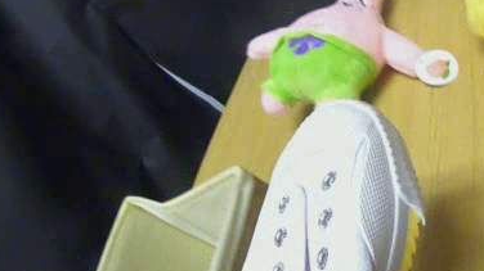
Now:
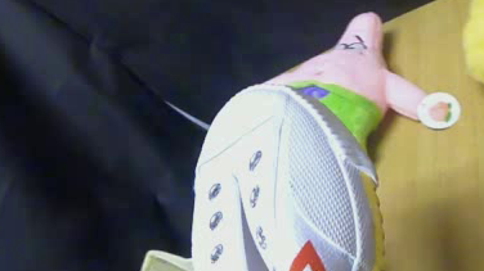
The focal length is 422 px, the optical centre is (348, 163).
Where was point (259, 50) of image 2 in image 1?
[255, 7]
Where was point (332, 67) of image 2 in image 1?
[330, 21]
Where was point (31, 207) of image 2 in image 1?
[13, 165]
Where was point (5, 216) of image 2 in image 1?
out of view
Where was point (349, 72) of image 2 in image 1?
[347, 26]
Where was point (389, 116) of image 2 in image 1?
[385, 71]
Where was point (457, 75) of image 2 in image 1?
[457, 32]
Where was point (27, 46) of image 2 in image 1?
[22, 4]
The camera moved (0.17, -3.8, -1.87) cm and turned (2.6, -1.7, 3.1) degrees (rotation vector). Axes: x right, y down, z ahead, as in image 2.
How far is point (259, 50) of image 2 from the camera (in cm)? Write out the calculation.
Match in image 1: (255, 7)
Lens distortion: too large to triangulate
Estimated depth ≈ 101.0 cm
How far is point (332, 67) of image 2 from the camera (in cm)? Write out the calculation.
Match in image 1: (330, 21)
Lens distortion: too large to triangulate
Estimated depth ≈ 50.8 cm
